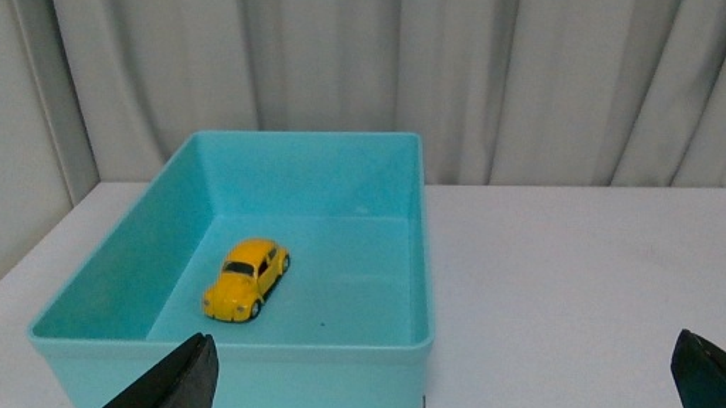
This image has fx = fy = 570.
Input: Could you estimate how far the toy is from the camera (m)? Use a full sentence.
Output: The camera sees the toy at a depth of 0.472 m.
Input: In the real world, how wide is the toy (m)? Use a full sentence.
Output: For the toy, the width is 0.043 m.
Input: Longest visible extent of the toy (m)? Use a full sentence.
Output: From one end to the other, the toy is roughly 0.082 m.
